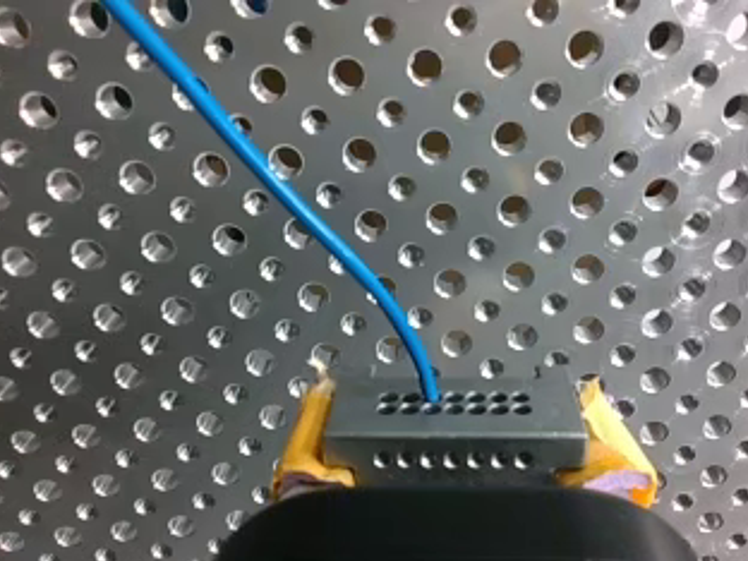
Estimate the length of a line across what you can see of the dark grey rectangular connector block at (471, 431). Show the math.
True span ~ 4.0 cm
Endpoints: (327, 431), (586, 431)
Apparent span = 586 - 327 = 259 px
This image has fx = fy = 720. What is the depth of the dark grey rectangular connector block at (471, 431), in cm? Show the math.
Distance from the camera = focal length * true span / apparent span = 720 * 4.0 / 259 = 11.1 cm
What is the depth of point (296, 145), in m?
0.19
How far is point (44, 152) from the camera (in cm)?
19.1
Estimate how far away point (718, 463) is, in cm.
24.1
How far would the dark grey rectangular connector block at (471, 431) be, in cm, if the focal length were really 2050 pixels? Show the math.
Distance from the camera = focal length * true span / apparent span = 2050 * 4.0 / 259 = 31.7 cm
